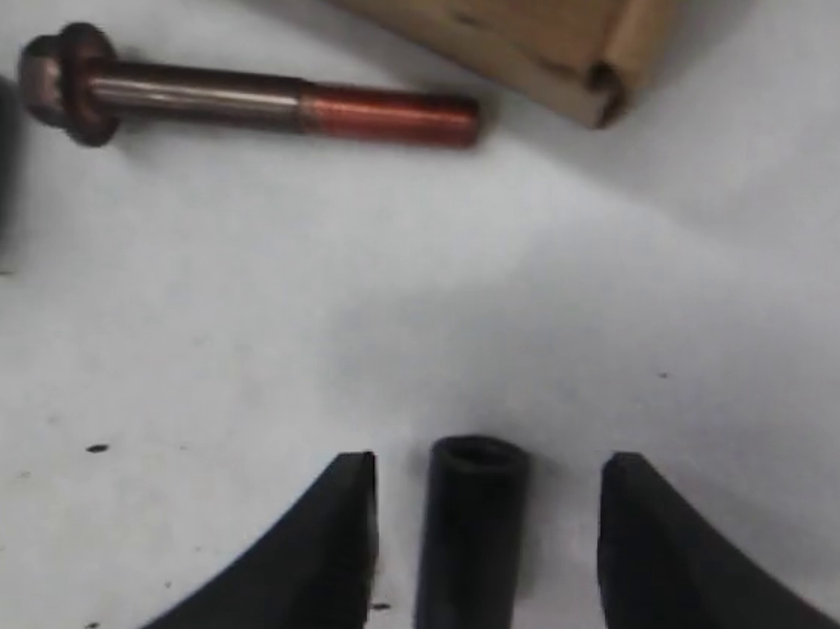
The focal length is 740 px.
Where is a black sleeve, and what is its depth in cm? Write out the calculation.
Position in the image: (469, 549)
Opposite edges: (421, 541), (520, 552)
Size in the image = √((520 - 421)² + (552 - 541)²) = 100 px
Real size ≈ 1.8 cm
Depth = focal length · real size / size in the image = 740 · 1.8 / 100 = 13.3 cm
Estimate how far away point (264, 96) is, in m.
0.123
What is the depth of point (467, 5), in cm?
8.5
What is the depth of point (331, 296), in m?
0.139
